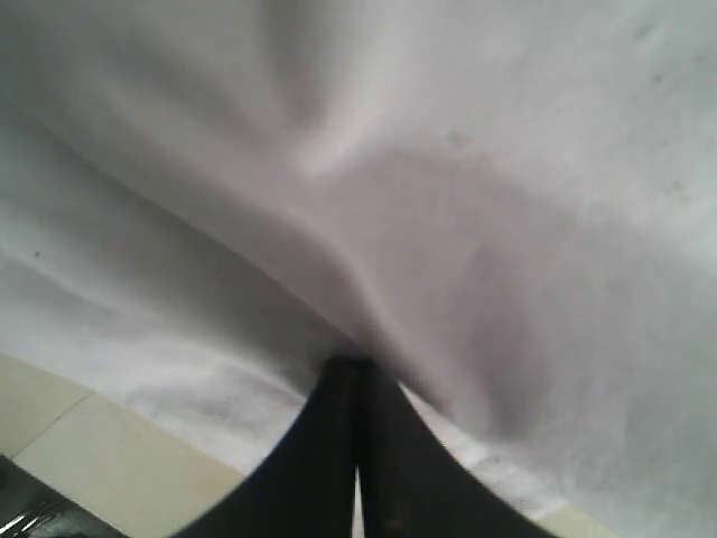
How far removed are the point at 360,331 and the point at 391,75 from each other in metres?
0.052

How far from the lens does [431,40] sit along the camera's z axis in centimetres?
8.6

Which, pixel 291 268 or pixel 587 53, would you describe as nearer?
pixel 587 53

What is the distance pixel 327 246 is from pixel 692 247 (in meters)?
0.066

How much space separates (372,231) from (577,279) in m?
0.040

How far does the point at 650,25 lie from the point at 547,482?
0.332 ft

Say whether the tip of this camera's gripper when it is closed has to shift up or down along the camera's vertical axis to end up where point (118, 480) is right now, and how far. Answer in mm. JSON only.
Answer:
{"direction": "down", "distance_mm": 32}

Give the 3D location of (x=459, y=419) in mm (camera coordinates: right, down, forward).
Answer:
(23, 39, 125)

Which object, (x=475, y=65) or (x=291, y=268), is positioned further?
(x=291, y=268)

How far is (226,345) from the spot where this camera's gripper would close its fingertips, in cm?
3.0

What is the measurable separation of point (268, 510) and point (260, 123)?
0.060 m

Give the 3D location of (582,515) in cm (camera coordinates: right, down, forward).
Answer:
(5.6, 6.7, 13.9)

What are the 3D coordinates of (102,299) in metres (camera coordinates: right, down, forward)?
(-0.054, 0.011, 0.117)

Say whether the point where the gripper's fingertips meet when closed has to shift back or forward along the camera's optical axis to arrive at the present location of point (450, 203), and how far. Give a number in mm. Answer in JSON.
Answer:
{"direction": "back", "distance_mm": 20}

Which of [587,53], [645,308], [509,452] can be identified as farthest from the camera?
[509,452]

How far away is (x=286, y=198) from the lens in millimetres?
102

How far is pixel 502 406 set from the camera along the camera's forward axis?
0.398 feet

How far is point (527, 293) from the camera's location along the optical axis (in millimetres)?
107

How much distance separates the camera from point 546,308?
0.109 metres

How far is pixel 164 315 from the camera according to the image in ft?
0.386

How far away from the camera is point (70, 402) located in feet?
0.451

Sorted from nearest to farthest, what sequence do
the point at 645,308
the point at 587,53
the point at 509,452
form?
the point at 587,53
the point at 645,308
the point at 509,452

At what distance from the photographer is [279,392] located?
0.126 m

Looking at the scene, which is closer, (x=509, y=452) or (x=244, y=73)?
(x=244, y=73)

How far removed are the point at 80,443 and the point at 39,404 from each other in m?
0.015

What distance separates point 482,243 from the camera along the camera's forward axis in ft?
0.338

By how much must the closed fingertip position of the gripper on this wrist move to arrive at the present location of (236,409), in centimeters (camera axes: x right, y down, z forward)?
(-2.8, 0.6, 1.0)
